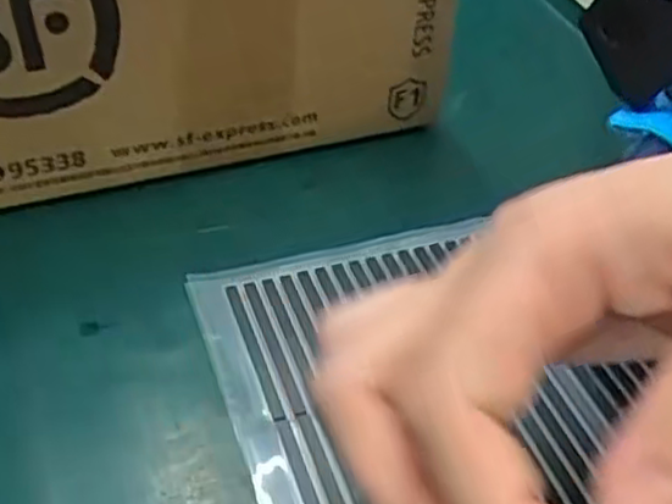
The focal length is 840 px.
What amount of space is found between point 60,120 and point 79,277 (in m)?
0.056

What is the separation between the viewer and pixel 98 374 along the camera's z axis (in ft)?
0.876

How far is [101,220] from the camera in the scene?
1.057 ft

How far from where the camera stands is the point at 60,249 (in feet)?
1.004

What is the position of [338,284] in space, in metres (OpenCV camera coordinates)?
(0.001, 0.012, 0.306)

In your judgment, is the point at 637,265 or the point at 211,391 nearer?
the point at 637,265

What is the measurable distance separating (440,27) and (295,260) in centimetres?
11.4

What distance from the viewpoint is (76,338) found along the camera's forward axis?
27.7 centimetres

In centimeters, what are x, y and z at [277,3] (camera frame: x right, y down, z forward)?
(-2.1, -8.9, 30.2)

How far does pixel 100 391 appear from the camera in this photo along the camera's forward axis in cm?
26.2

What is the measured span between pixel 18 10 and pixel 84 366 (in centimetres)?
11.5

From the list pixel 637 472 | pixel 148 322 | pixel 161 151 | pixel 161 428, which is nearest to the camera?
pixel 637 472

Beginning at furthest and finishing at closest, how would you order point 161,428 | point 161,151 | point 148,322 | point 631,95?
1. point 161,151
2. point 148,322
3. point 161,428
4. point 631,95

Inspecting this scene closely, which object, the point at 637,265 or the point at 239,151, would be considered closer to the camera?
the point at 637,265

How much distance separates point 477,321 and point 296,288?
15.3 cm

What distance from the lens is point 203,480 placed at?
0.238m

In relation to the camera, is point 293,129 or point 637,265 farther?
point 293,129

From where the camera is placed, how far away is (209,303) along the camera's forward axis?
0.955 feet

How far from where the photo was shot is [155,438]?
0.816 ft

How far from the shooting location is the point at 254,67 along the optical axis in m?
0.318

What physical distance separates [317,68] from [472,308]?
0.639 feet

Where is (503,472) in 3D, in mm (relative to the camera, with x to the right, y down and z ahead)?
(29, 38, 143)

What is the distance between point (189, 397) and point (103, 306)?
50mm
